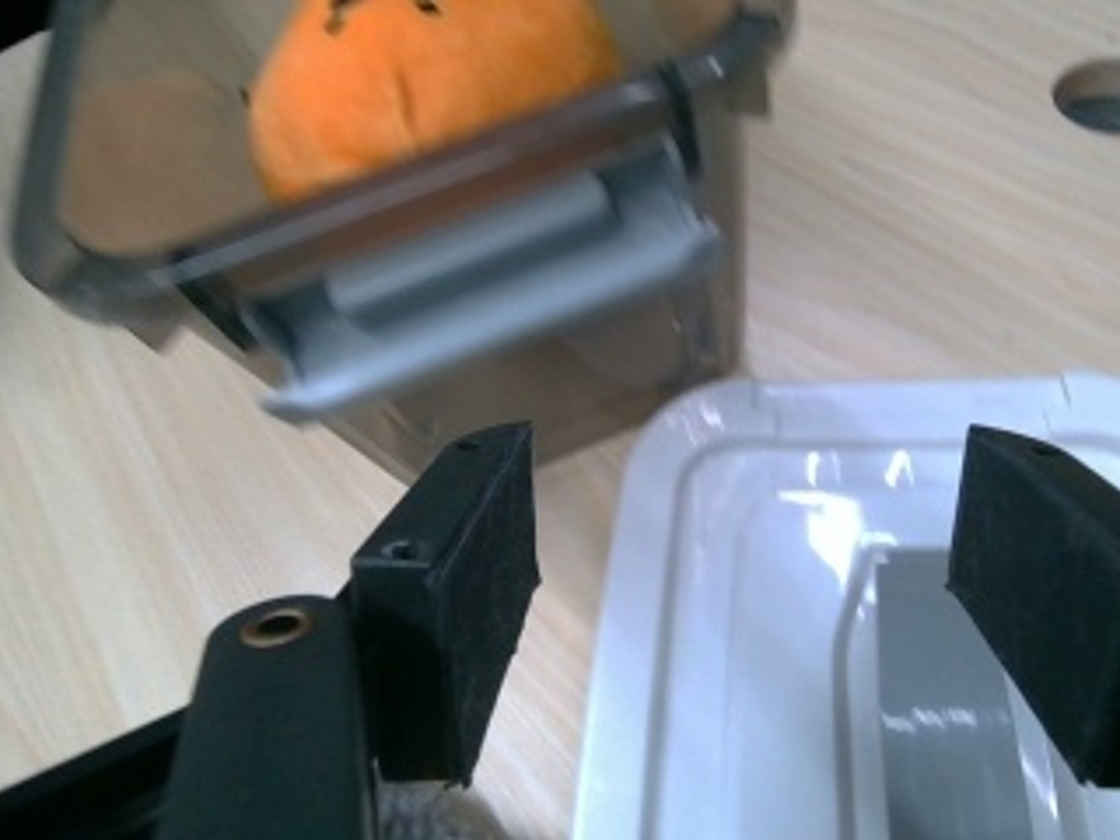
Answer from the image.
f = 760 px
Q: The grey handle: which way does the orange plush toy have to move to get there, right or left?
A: Right.
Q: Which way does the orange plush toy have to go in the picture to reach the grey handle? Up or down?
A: Down.
